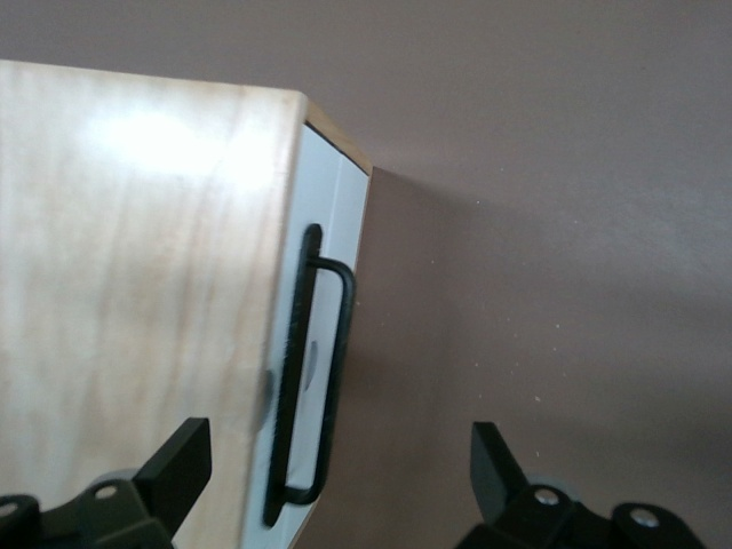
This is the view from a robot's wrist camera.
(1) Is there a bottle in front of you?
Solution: No, there is no bottle in view.
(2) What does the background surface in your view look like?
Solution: Plain brownish-grey with small specks
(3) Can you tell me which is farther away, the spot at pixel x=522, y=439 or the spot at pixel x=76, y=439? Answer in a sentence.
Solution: The spot at pixel x=522, y=439 is more distant.
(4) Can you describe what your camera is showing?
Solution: A light wooden box or cabinet with a white front and a black handle stands against a brownish-grey background, with two black gripper fingers at the bottom of the view.
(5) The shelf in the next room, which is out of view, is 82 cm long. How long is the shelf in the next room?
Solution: 82 cm
